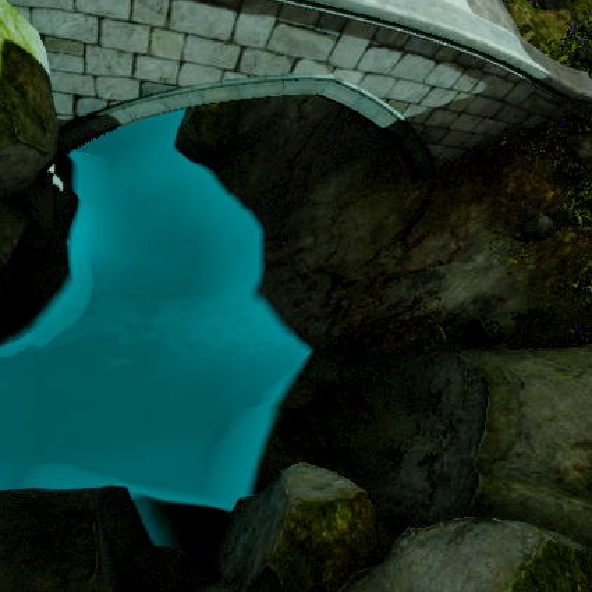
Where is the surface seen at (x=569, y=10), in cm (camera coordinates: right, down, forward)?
(641, -675, 1011)

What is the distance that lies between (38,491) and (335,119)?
10.8 m

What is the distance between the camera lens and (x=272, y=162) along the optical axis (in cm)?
1340

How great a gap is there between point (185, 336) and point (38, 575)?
7.85 metres

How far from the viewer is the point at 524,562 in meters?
5.89

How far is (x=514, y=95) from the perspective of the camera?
8.72 meters

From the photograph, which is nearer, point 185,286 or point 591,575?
point 591,575

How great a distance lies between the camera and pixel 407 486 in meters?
9.28

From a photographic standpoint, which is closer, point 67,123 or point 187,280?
point 67,123

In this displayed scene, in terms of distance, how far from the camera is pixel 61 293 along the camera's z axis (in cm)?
1120

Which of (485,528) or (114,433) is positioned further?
(114,433)

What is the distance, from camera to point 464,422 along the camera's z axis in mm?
9565

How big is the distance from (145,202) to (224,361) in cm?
601

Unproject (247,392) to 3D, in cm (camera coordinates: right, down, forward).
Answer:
(-152, 289, 1394)

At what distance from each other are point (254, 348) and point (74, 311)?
16.7 feet

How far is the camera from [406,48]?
7081 millimetres

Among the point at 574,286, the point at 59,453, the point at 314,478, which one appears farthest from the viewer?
the point at 59,453

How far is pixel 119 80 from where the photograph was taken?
260 inches

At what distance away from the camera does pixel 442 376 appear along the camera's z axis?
1075 cm

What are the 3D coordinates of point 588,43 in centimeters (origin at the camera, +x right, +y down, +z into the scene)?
(667, -579, 987)

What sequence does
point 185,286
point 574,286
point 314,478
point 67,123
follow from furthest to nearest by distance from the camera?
point 185,286, point 574,286, point 314,478, point 67,123

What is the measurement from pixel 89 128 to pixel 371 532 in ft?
26.8

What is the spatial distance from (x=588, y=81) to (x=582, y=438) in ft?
23.5
